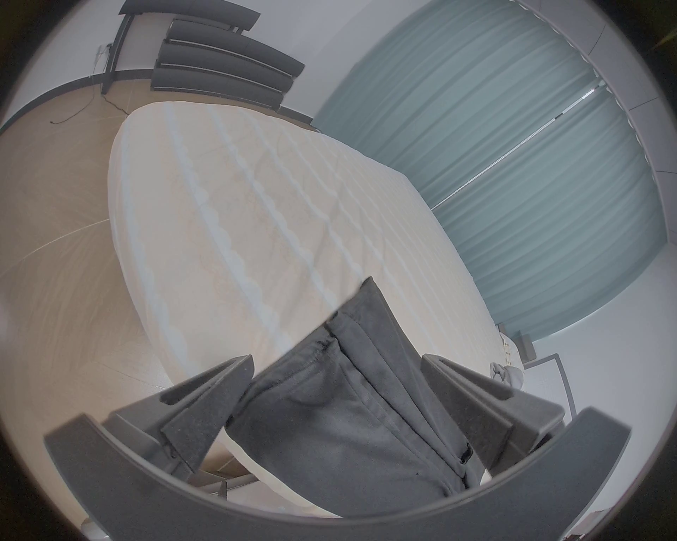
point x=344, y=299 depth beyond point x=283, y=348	7.6cm
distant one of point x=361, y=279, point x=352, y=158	point x=352, y=158
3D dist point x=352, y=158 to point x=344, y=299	52.9cm
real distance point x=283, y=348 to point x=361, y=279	15.2cm
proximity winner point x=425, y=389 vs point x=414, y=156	point x=425, y=389
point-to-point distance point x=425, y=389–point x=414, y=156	174.6cm
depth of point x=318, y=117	176.1cm
